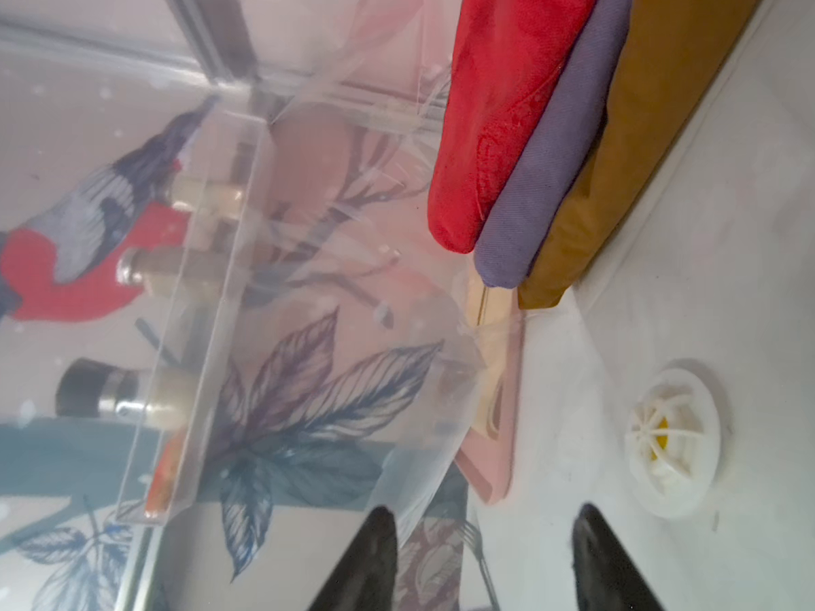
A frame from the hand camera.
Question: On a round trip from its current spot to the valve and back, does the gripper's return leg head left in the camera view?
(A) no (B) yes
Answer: B

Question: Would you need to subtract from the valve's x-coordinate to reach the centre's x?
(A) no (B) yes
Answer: B

